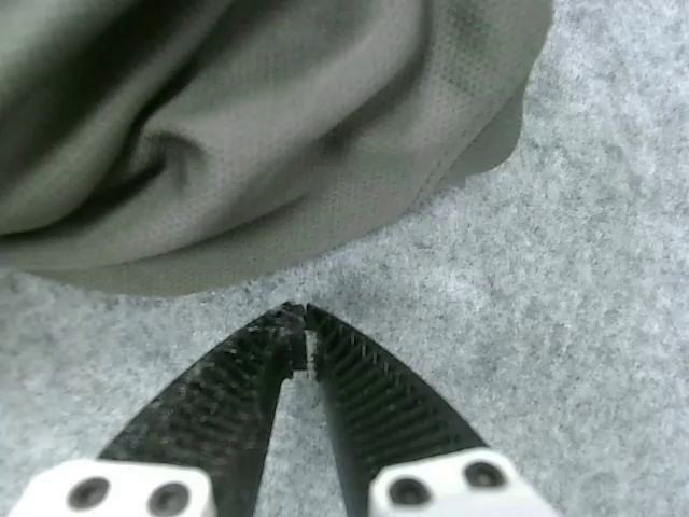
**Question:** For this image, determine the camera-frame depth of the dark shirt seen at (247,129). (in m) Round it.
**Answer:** From where the picture was taken, the dark shirt seen at (247,129) is about 0.10 m away.

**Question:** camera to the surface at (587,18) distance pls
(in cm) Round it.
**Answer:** The camera sees the surface at (587,18) at a depth of 15 cm.

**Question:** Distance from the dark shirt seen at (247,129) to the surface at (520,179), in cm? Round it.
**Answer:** The 3D distance between the surface at (520,179) and the dark shirt seen at (247,129) comes to 9 cm.

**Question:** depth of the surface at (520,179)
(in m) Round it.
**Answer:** From the lens, the surface at (520,179) is about 0.15 m away.

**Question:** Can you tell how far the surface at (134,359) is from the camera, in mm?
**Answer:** In camera coordinates, the surface at (134,359) has a depth of 134 mm.

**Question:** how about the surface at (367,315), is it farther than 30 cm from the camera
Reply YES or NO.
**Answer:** NO.

